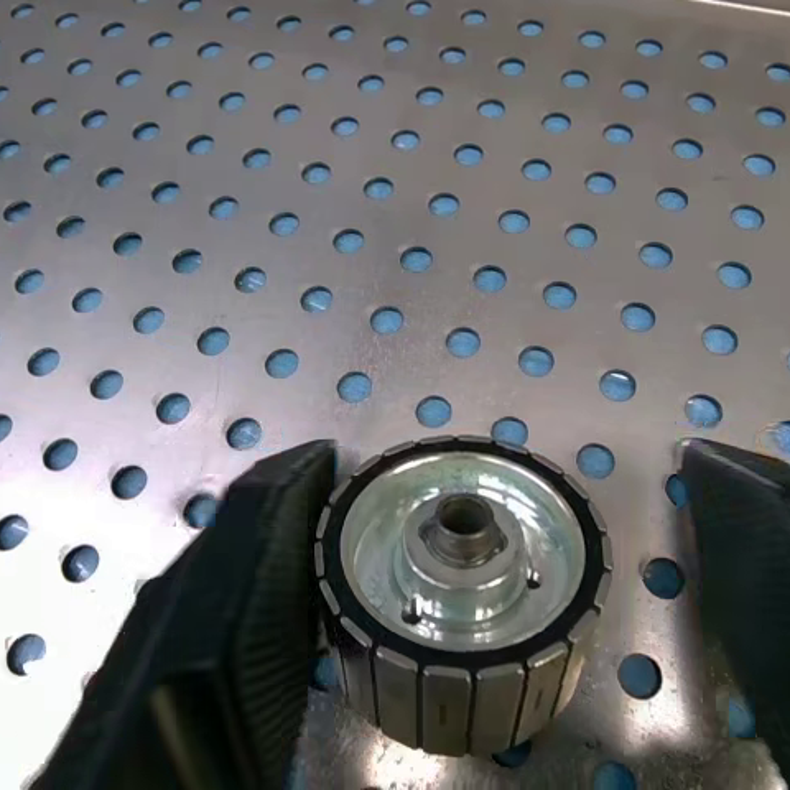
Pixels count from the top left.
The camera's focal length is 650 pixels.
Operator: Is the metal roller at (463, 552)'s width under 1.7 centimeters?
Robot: No.
